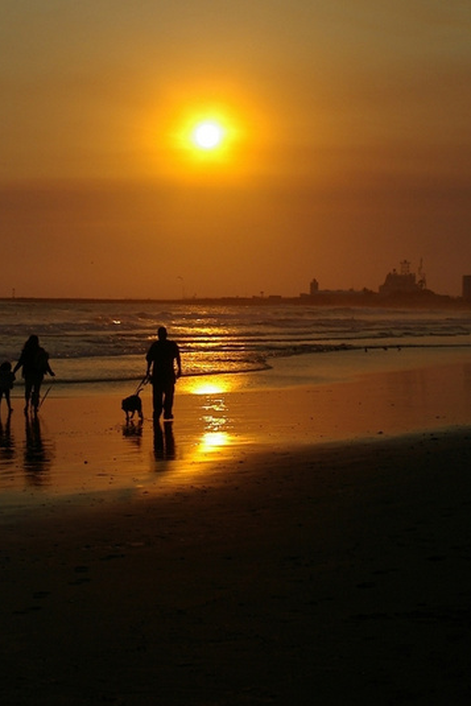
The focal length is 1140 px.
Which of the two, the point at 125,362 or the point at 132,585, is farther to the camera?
the point at 125,362

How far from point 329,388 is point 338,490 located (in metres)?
18.6

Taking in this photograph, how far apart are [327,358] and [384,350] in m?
6.27

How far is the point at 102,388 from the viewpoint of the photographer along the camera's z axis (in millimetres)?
33245

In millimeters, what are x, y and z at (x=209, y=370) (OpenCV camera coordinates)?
(-980, 635, 42221)

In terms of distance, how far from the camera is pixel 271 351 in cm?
5653

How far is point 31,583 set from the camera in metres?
9.08

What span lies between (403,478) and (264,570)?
197 inches

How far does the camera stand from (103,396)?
3022 centimetres

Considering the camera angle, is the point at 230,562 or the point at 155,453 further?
the point at 155,453

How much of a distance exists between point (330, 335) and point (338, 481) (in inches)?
2432

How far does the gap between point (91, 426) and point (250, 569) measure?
1333cm

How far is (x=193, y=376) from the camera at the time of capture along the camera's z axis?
127 ft

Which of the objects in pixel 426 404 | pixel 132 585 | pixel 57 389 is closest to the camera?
pixel 132 585

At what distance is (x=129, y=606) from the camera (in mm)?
8274

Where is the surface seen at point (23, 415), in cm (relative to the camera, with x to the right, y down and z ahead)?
(-457, 135, 2432)

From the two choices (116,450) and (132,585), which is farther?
(116,450)

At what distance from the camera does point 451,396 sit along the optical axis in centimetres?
2836

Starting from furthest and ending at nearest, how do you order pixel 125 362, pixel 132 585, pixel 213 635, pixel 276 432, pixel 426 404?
pixel 125 362
pixel 426 404
pixel 276 432
pixel 132 585
pixel 213 635

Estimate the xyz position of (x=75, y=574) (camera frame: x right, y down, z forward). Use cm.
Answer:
(-131, 182, 934)

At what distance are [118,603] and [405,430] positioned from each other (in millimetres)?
12598

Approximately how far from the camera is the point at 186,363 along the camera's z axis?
155 feet

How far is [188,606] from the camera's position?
8.21 m
